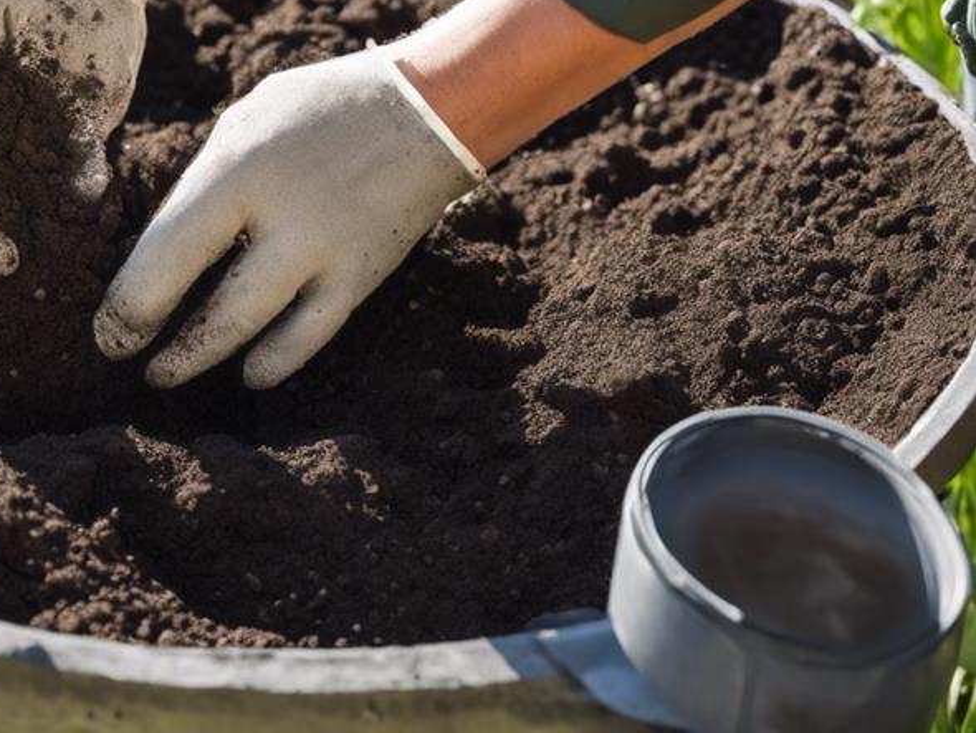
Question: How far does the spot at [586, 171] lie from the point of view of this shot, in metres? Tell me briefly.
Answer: Looks like 1.46 metres.

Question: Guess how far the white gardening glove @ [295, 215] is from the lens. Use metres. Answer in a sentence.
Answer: It's about 1.31 metres away.

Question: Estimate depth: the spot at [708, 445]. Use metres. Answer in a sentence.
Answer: The depth is 1.05 metres.

